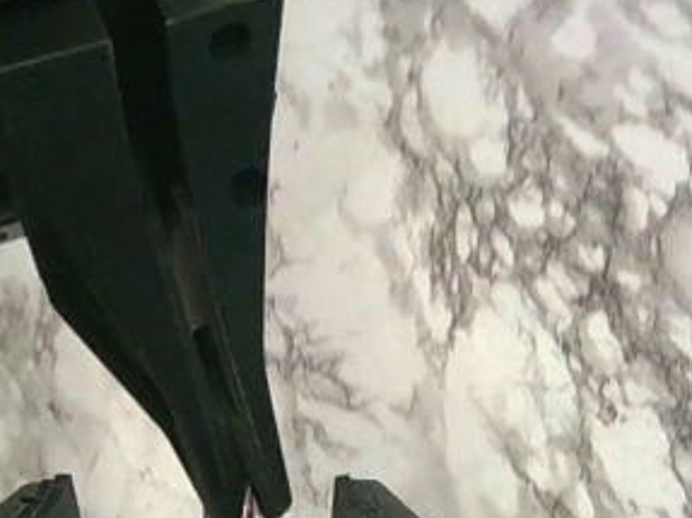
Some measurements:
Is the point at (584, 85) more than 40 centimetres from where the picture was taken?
yes

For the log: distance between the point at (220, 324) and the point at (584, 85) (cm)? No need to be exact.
49 centimetres

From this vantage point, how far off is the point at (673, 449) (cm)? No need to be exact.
49 centimetres

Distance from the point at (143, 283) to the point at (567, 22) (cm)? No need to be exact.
55 centimetres

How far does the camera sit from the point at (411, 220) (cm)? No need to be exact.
55 centimetres

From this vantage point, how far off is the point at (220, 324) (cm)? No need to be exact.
19 centimetres

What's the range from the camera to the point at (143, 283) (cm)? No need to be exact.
18 centimetres

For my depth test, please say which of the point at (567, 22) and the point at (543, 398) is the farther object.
the point at (567, 22)

